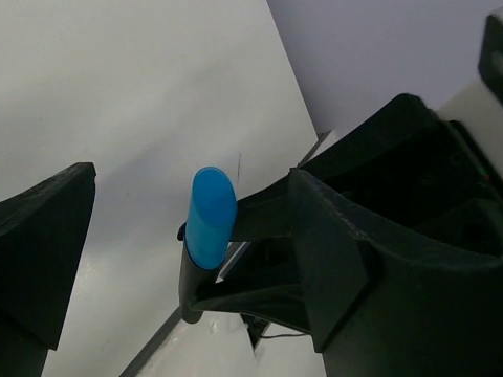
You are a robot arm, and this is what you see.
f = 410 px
**Side offset from my fingertips to the blue cap? Use a full sentence.**
In the left-right direction, the blue cap is displaced from the claw by 0.9 centimeters to the right.

**How far off is the blue cap from whoever took this picture? Use a full sentence.**
The range from the camera to the blue cap is 15.2 centimeters.

